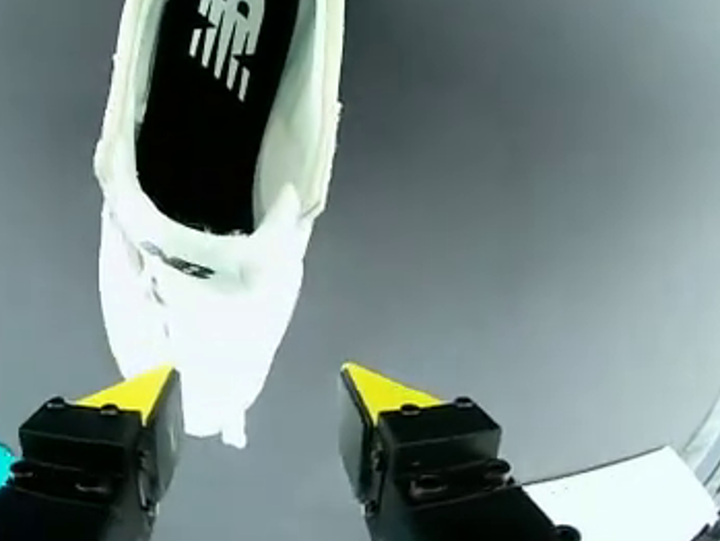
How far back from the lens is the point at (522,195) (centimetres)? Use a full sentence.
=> Relative to the camera, the point at (522,195) sits at a depth of 27 cm.
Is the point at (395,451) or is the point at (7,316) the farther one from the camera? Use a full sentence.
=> Comparing the point at (395,451) with the point at (7,316), the object at greater depth is the point at (7,316).
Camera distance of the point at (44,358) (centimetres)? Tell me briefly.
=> The point at (44,358) is at a depth of 25 cm.
